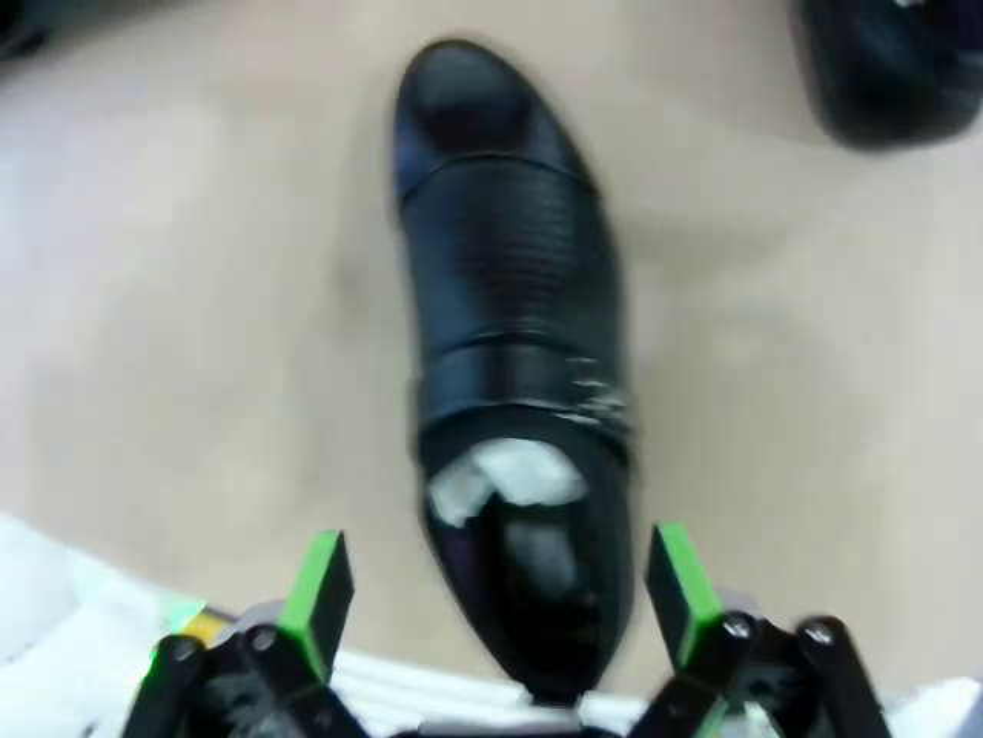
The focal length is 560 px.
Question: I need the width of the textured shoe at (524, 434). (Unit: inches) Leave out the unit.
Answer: 2.8

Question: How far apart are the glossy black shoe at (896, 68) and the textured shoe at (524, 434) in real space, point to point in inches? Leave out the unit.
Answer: 7.4

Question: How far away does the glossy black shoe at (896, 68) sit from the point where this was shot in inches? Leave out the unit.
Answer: 5.5

